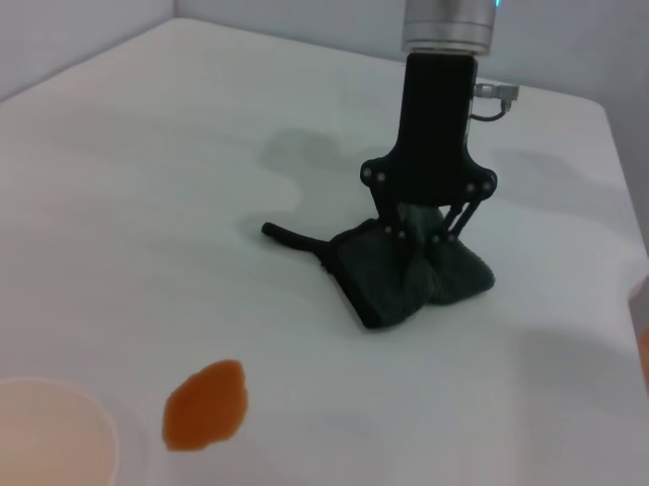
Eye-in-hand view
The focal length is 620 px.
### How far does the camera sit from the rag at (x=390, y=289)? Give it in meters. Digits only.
0.410

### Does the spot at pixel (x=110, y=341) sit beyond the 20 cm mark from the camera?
yes

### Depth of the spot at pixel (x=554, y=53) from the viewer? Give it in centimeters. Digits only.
79.5

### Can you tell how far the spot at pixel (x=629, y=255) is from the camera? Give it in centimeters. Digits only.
50.6

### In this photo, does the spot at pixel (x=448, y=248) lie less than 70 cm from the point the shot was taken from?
yes

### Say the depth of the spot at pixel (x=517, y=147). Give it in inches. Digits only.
25.9

